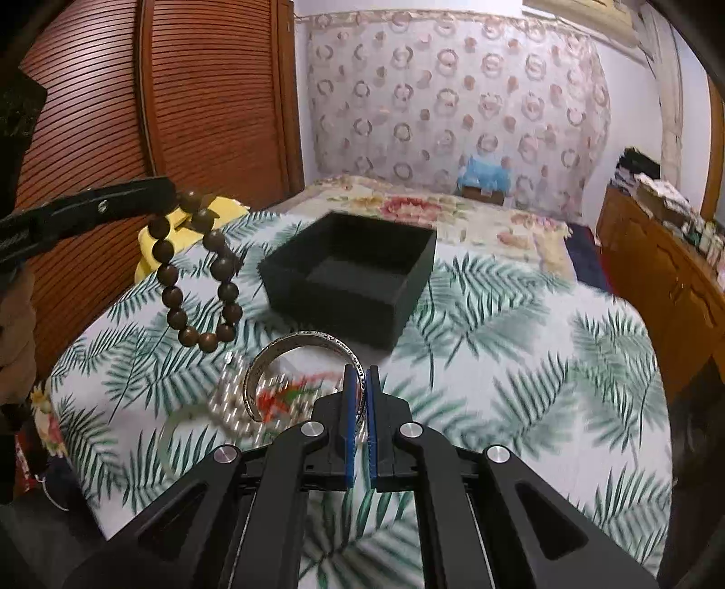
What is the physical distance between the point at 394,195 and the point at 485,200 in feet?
2.489

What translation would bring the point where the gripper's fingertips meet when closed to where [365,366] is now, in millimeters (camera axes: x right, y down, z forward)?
(2, 11, 89)

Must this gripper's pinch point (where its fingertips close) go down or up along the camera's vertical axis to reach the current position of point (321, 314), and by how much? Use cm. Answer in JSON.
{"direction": "up", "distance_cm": 2.9}

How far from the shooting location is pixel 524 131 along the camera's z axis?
4.684 ft

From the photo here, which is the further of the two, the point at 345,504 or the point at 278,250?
the point at 278,250

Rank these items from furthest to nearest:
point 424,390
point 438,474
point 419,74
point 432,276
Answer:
point 419,74 → point 432,276 → point 424,390 → point 438,474

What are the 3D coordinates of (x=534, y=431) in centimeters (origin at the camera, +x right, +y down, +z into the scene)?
(12.7, 9.2, 16.0)

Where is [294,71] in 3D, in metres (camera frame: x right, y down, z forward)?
(-0.527, -1.847, 1.574)

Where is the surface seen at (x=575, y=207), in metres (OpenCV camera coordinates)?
(1.589, -0.730, 1.523)

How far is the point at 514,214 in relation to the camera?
45.46 inches

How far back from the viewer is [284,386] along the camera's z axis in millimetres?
179

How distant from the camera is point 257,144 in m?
1.057

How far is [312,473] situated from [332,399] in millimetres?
35

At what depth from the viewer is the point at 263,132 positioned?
106.5 cm

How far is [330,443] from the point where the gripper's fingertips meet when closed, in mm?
55

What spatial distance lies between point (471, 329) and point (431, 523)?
218 mm

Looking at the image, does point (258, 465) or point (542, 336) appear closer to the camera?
point (258, 465)

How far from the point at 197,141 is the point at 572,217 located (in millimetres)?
2327

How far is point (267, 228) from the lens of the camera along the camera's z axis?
425 mm

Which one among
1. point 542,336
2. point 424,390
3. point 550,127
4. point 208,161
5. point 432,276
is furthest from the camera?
point 550,127

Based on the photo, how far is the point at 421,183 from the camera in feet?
6.564

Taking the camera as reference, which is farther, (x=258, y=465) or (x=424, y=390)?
(x=424, y=390)

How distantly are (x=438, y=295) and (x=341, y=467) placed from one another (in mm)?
235

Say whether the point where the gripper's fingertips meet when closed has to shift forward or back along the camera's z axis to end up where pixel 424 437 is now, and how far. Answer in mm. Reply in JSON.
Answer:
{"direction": "back", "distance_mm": 56}

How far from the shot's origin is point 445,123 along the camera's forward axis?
1.636m

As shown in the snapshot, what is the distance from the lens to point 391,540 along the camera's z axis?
0.117 m

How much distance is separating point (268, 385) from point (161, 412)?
0.365 feet
